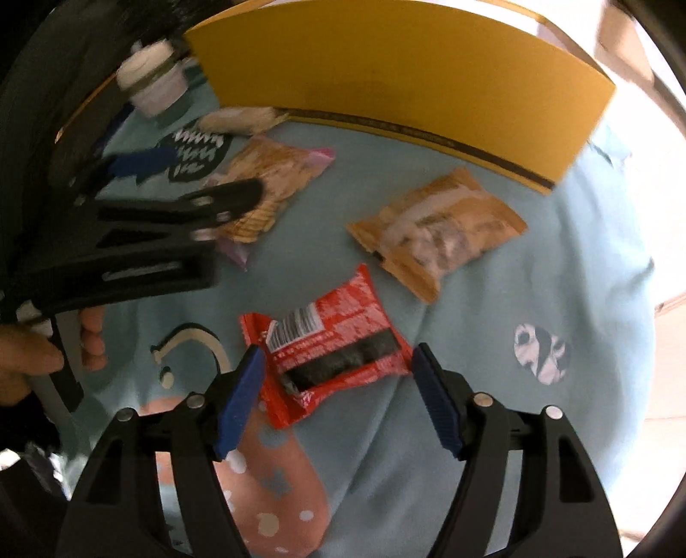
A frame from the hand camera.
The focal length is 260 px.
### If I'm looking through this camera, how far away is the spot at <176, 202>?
Its depth is about 8.4 cm.

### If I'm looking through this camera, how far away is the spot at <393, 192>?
Its depth is about 17.3 cm.

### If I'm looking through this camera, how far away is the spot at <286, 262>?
Its depth is about 16.4 cm.

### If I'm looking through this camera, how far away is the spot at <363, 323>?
Its depth is about 12.3 cm.

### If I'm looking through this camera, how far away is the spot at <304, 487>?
Its depth is about 11.5 cm.

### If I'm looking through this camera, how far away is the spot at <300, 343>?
Its depth is about 12.2 cm.

